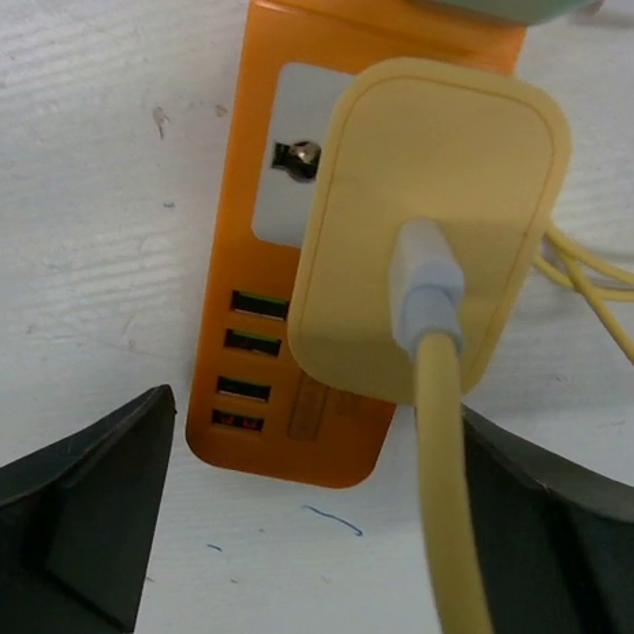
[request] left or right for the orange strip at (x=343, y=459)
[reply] I'm going with right.
